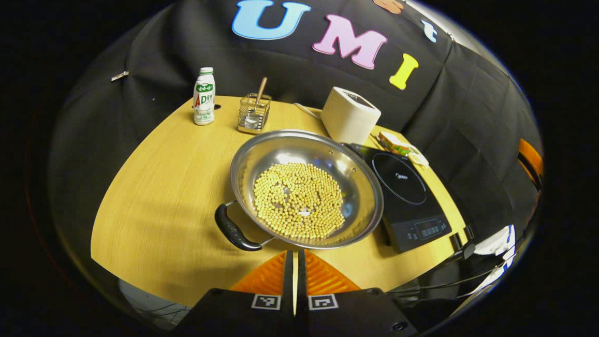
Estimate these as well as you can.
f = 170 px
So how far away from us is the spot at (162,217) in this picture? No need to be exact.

20 centimetres

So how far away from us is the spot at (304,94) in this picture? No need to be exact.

80 centimetres

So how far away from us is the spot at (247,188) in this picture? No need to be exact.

28 centimetres

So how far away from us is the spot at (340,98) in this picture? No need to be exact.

50 centimetres

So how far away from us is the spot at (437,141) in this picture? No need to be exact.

93 centimetres

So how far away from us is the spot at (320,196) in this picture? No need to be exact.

33 centimetres

